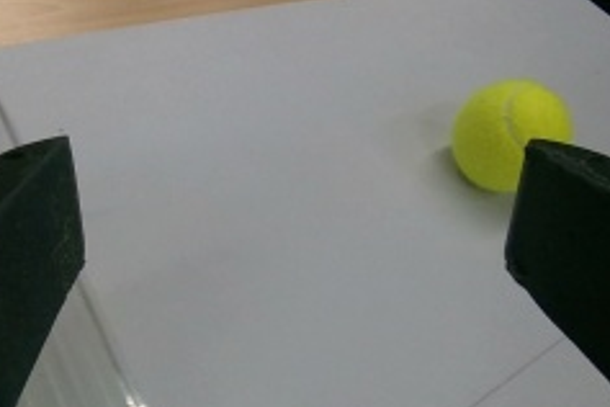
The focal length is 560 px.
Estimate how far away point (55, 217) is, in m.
0.09
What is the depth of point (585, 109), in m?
0.44
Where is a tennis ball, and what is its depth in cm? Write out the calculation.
Pixel: (516, 112)
Endpoints: (462, 171), (551, 90)
Size in the image = sqrt((551 - 462)**2 + (171 - 90)**2) = 120 px
Physical size ~ 6.6 cm
Depth = focal length * physical size / size in the image = 560 * 6.6 / 120 = 30.8 cm
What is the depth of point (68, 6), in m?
0.40
